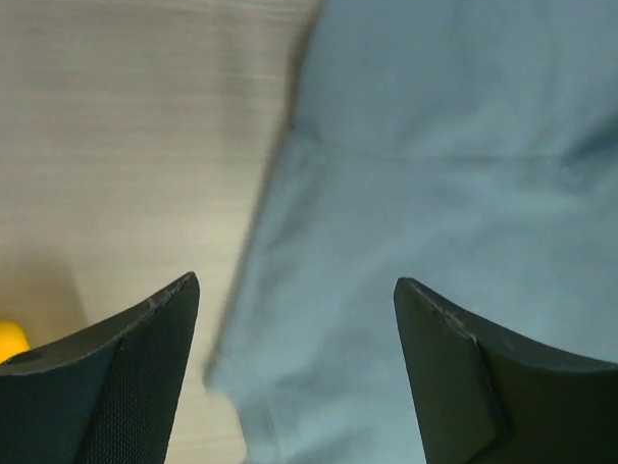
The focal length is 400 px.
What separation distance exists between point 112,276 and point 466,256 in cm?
23.0

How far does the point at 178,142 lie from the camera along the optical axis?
20.9cm

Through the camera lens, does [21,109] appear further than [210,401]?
No

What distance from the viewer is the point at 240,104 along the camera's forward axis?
0.207m

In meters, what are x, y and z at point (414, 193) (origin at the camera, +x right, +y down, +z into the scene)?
(0.066, -0.024, 0.251)

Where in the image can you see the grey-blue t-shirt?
[441, 189]

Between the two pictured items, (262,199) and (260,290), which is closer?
(262,199)

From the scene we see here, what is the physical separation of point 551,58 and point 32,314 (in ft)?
1.111

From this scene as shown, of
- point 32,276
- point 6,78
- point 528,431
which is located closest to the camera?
point 528,431

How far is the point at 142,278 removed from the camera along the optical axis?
236 millimetres

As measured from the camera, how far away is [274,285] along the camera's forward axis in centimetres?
25.7

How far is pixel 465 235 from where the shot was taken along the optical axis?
272mm

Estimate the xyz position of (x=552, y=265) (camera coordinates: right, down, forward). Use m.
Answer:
(0.184, 0.026, 0.301)

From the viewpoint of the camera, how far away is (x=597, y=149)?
0.267 metres

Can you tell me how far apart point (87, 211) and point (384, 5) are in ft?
0.621

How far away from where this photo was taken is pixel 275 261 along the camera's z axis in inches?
9.85

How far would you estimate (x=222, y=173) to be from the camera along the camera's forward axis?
0.724 ft

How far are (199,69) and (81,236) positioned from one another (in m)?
0.111
